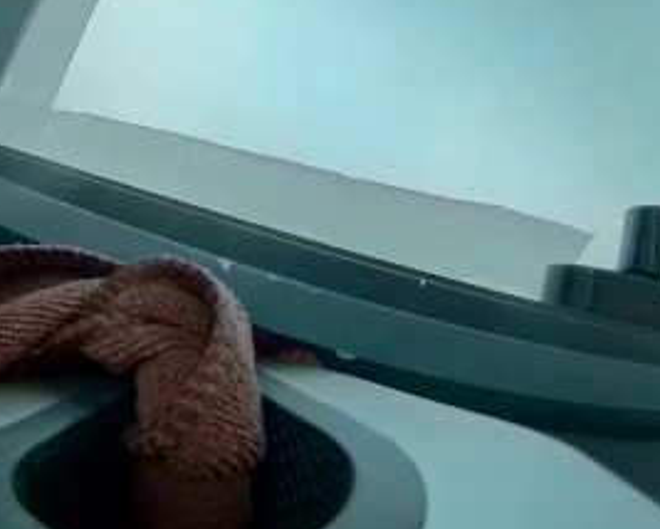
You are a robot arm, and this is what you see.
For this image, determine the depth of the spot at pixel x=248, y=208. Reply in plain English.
In camera coordinates, the spot at pixel x=248, y=208 has a depth of 17.8 cm.
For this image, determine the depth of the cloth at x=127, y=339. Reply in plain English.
In camera coordinates, the cloth at x=127, y=339 has a depth of 7.3 cm.
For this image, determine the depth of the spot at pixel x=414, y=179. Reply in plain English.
In camera coordinates, the spot at pixel x=414, y=179 has a depth of 19.1 cm.
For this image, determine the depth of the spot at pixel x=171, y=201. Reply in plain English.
In camera coordinates, the spot at pixel x=171, y=201 has a depth of 12.0 cm.
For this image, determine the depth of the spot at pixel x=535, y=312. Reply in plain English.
In camera coordinates, the spot at pixel x=535, y=312 has a depth of 13.5 cm.
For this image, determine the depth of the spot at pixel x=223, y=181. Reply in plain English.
In camera coordinates, the spot at pixel x=223, y=181 has a depth of 17.6 cm.
